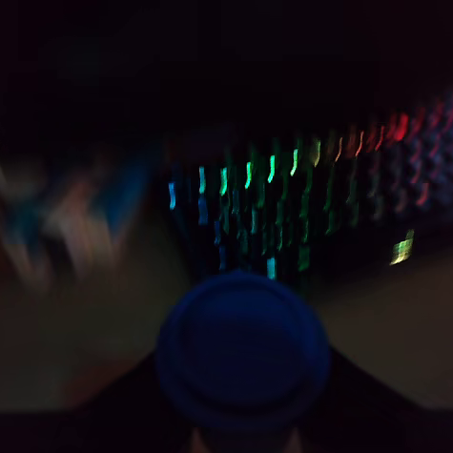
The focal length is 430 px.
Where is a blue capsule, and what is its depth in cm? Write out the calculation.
Position in the image: (242, 350)
Endpoints: (194, 422), (290, 291)
Span in pixels = sqrt((290 - 194)^2 + (422 - 291)^2) = 162 px
Physical span ≈ 3.4 cm
Depth = focal length * physical span / span in pixels = 430 * 3.4 / 162 = 9.0 cm
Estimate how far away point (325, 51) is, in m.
0.214
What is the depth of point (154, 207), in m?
0.333
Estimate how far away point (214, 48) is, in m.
0.194
